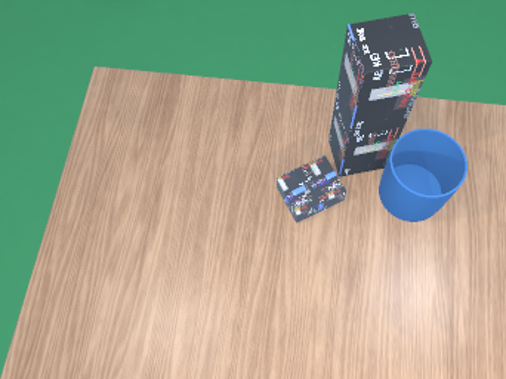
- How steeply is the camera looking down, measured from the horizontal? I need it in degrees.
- Around 66 deg.
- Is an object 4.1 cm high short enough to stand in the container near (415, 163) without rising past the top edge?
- Yes.
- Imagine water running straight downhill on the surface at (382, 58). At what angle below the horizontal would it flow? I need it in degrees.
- Around 0 deg.
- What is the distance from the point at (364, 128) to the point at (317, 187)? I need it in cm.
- Around 11.5 cm.
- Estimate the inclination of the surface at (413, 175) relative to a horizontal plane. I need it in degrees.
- Around 0 deg.
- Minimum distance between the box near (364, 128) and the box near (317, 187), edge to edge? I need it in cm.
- Around 1.1 cm.
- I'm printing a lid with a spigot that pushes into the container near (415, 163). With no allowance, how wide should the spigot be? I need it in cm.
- Around 9.1 cm.
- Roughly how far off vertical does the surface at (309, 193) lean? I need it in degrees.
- Around 90 deg.
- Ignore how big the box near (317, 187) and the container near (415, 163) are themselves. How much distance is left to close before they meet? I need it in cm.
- Around 5.0 cm.
